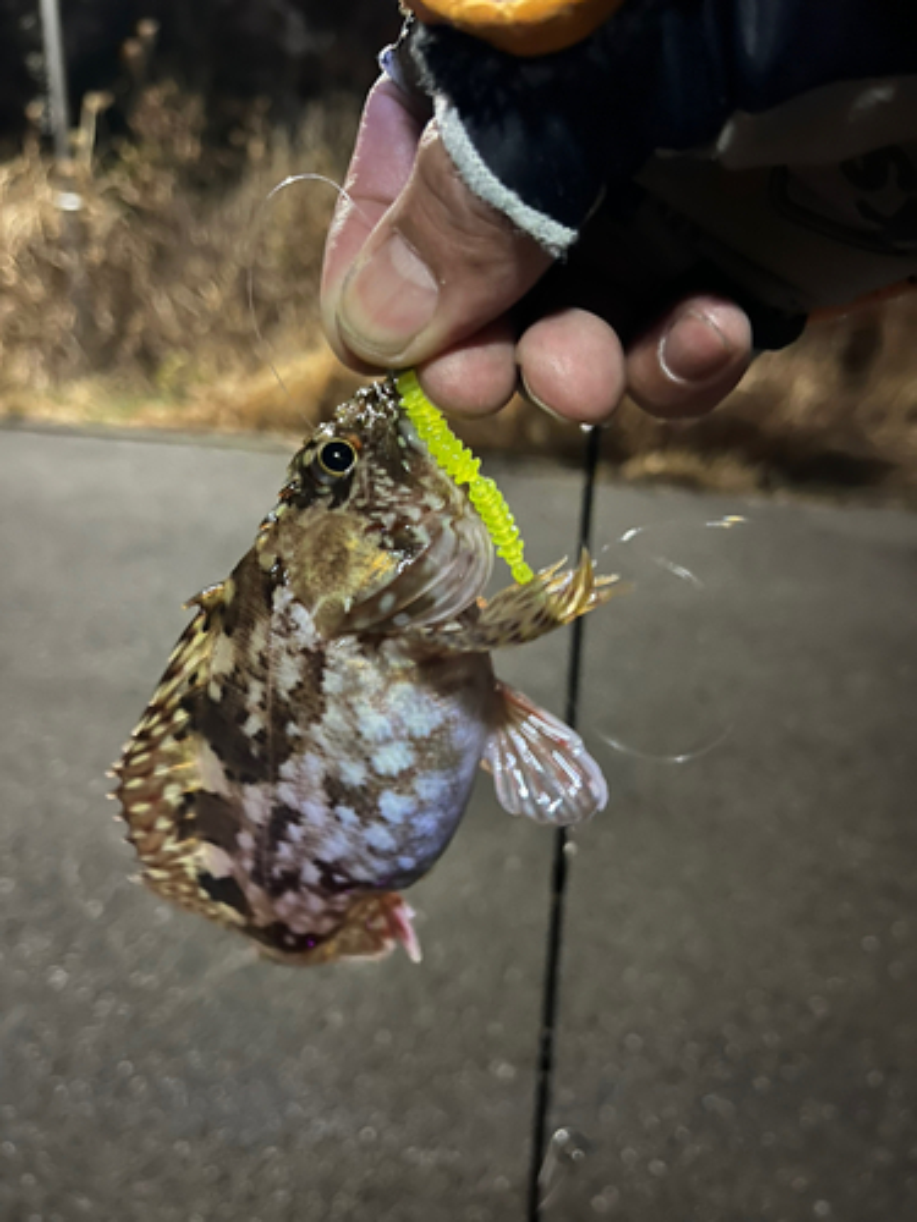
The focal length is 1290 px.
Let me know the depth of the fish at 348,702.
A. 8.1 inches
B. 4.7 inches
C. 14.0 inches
A

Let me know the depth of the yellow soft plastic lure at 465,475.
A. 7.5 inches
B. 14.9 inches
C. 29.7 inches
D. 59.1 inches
A

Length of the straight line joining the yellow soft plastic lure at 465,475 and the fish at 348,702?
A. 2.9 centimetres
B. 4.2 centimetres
B

